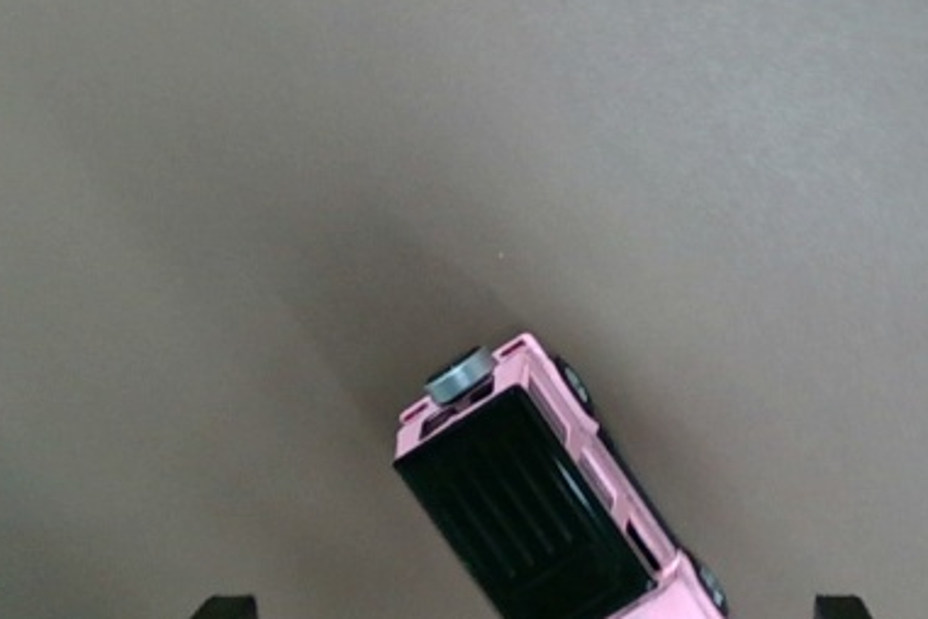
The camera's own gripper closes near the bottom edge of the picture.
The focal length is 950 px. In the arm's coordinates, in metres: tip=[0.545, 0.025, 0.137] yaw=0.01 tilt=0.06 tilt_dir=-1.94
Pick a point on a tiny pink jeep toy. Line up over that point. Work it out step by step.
Tiny pink jeep toy: at (505, 454)
Going straight down, the gripper lands at: (568, 429)
Gap right in the image ≈ -0.017 m
Gap up in the image ≈ -0.004 m
Image right, in the arm's axes = (cos(yaw), sin(yaw)) = (cos(0.01), sin(0.01)) = (1.000, 0.010)
Image up, in the arm's axes = (-sin(yaw), cos(yaw)) = (-0.010, 1.000)
Move = gap right × image right + gap up × image up = -0.017 × (1.000, 0.010) + (-0.004) × (-0.010, 1.000) = (-0.017, -0.004) m
Target = tip + move = (0.545, 0.025) + (-0.017, -0.004) = (0.528, 0.021) m
Length of the move = √((-0.017)² + (-0.004)²) = 0.017 m
Lined up to begin with (within 0.02 m)? 0.017 < 0.02, so yes
